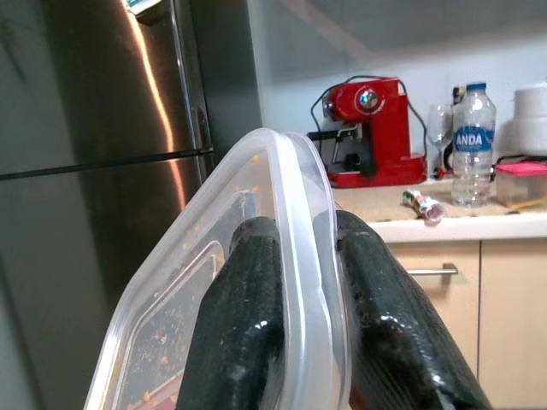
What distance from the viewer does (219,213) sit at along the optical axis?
0.503 feet

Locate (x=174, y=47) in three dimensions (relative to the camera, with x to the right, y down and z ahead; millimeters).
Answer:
(-162, -251, 568)

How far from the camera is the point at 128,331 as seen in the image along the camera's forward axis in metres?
0.21

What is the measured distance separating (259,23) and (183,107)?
596mm

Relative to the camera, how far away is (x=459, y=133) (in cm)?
63.9

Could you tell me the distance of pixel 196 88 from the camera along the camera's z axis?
0.63m

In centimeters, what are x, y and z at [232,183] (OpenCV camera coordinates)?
(-1.7, -0.7, 14.5)

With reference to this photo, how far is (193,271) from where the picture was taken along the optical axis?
0.17 m

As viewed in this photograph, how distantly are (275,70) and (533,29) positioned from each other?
712 millimetres

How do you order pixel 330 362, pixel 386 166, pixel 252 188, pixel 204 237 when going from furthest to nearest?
pixel 386 166
pixel 204 237
pixel 252 188
pixel 330 362

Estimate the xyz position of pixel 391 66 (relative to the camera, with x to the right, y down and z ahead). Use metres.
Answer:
(0.352, -0.391, 1.009)

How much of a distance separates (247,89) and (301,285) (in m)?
0.95

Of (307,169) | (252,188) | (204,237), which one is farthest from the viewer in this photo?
(204,237)

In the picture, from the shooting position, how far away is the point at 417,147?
1.04 metres

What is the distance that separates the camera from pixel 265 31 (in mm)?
1045

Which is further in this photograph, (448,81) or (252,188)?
(448,81)

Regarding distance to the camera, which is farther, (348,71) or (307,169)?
(348,71)

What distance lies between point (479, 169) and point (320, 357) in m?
0.69

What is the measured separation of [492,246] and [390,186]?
0.34m

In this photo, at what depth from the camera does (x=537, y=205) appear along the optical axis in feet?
1.94

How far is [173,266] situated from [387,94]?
829mm

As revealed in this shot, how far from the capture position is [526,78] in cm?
96.0

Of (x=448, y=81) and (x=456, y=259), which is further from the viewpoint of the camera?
(x=448, y=81)
